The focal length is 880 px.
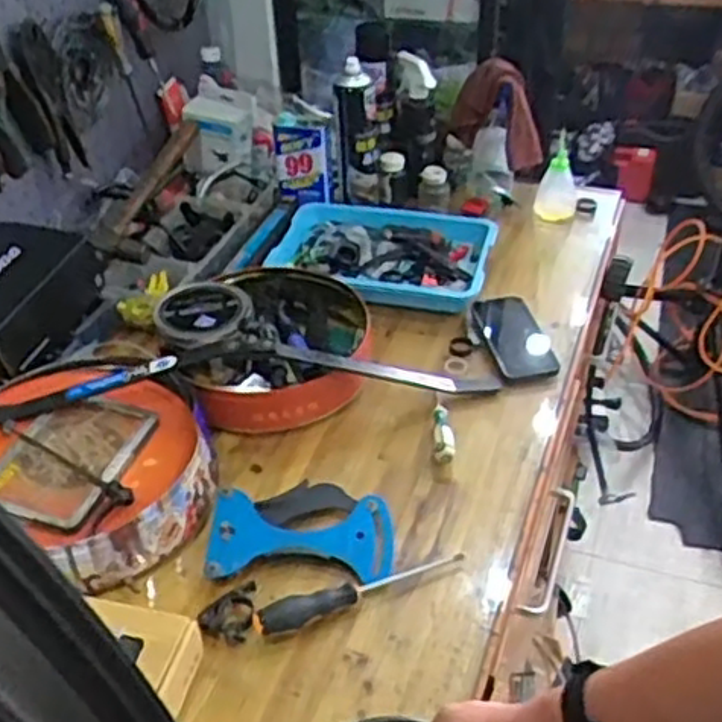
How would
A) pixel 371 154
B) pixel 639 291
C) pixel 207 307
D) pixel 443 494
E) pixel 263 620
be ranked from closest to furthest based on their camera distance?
1. pixel 263 620
2. pixel 443 494
3. pixel 207 307
4. pixel 371 154
5. pixel 639 291

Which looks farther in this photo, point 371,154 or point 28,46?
point 371,154

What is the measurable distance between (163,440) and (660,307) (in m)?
1.815

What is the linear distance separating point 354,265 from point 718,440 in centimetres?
140.2

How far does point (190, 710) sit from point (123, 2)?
1.005 m

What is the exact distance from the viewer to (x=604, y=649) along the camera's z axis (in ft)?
5.910

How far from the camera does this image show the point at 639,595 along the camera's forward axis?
1900 millimetres

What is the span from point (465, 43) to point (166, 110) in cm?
62.5

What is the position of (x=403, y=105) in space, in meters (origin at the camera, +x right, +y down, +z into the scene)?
(0.073, -0.436, 1.513)

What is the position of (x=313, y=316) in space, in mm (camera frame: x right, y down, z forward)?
(-68, -64, 1278)

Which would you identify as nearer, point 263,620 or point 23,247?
point 263,620

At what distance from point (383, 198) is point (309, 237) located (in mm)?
168

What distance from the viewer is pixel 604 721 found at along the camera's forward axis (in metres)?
0.568

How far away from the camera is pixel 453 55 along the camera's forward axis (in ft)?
5.800

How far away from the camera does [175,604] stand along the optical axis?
0.898 metres

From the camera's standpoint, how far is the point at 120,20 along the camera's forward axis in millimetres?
1314

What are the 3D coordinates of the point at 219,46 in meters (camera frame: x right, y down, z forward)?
(-0.247, -0.550, 1.553)

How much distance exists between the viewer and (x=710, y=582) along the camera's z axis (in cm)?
191.9

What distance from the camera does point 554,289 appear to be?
1475 millimetres

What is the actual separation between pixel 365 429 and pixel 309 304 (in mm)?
261

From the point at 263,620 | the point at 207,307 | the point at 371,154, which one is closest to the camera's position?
the point at 263,620

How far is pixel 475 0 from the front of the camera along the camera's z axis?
62.98 inches

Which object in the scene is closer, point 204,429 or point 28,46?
point 204,429
